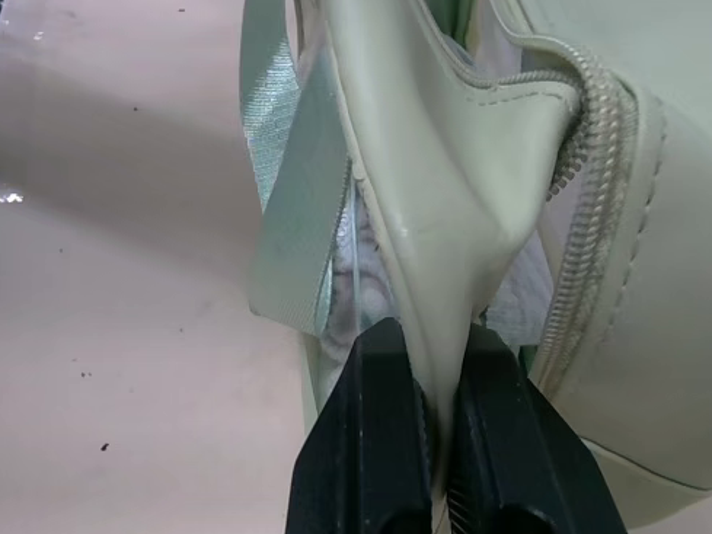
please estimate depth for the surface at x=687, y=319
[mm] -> ~82 mm.
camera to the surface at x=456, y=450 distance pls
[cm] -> ~6.9 cm.
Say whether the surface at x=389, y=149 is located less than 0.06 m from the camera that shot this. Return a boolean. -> False
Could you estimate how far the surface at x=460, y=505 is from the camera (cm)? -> ~6.7 cm.
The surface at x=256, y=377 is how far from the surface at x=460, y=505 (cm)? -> ~15.0 cm.
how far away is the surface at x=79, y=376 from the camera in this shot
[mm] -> ~204 mm.
